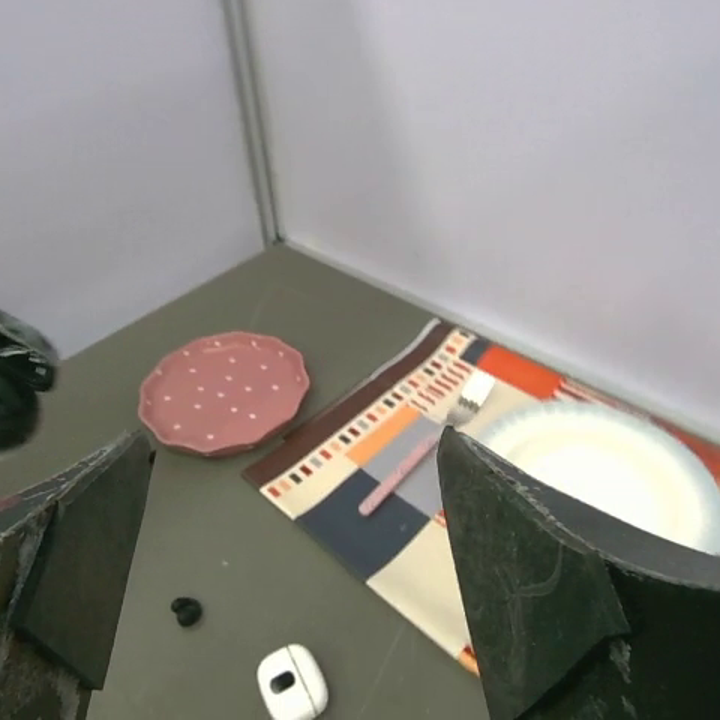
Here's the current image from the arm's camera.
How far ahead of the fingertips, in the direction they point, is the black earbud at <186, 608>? about 0.078 meters
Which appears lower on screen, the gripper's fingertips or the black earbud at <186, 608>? the black earbud at <186, 608>
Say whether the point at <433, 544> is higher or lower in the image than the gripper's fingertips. lower
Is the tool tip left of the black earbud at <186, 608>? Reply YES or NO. NO
